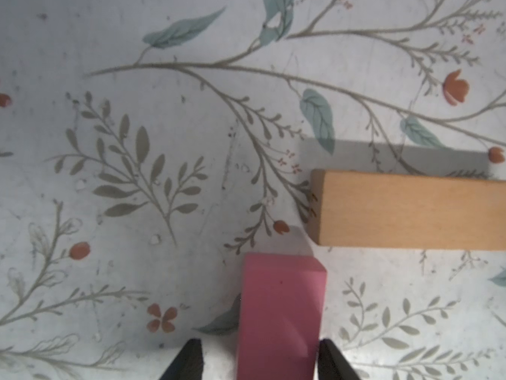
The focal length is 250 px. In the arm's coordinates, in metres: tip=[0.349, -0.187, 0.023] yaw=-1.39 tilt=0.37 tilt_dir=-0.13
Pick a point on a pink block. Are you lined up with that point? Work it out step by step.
Pink block: at (278, 315)
Spot straight below the gripper: (258, 350)
Offset right in the picture ≈ 0.005 m
Offset up in the picture ≈ 0.017 m
Picture right, in the arm's axes = (cos(yaw), sin(yaw)) = (cos(-1.39), sin(-1.39)) = (0.180, -0.984)
Picture up, in the arm's axes = (-sin(yaw), cos(yaw)) = (0.984, 0.180)
Move = offset right × picture right + offset up × picture up = 0.005 × (0.180, -0.984) + 0.017 × (0.984, 0.180) = (0.018, -0.002) m
New position = tip + move = (0.349, -0.187) + (0.018, -0.002) = (0.367, -0.189) m
Distance to move = √(0.018² + (-0.002)²) = 0.018 m
Lined up (within 0.02 m)? 0.018 < 0.02, so yes
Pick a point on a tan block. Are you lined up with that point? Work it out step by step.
Tan block: at (417, 211)
Spot straight below the gripper: (258, 350)
Offset right in the picture ≈ 0.055 m
Offset up in the picture ≈ 0.049 m
Picture right, in the arm's axes = (cos(yaw), sin(yaw)) = (cos(-1.39), sin(-1.39)) = (0.180, -0.984)
Picture up, in the arm's axes = (-sin(yaw), cos(yaw)) = (0.984, 0.180)
Move = offset right × picture right + offset up × picture up = 0.055 × (0.180, -0.984) + 0.049 × (0.984, 0.180) = (0.058, -0.045) m
New position = tip + move = (0.349, -0.187) + (0.058, -0.045) = (0.407, -0.232) m
Distance to move = √(0.058² + (-0.045)²) = 0.073 m
Lined up (within 0.02 m)? 0.073 ≥ 0.02, so no
